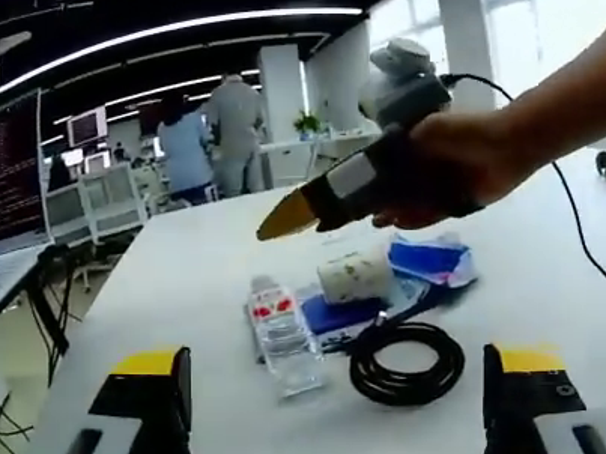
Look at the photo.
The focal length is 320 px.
How long is it, the white roll at (x=355, y=277)?
Answer: That's around 84 mm.
Grasp planning: width of the white roll at (x=355, y=277)?
Answer: Maybe 56 mm.
Let me know the depth of the white roll at (x=355, y=277).
Answer: Roughly 368 mm from the viewpoint.
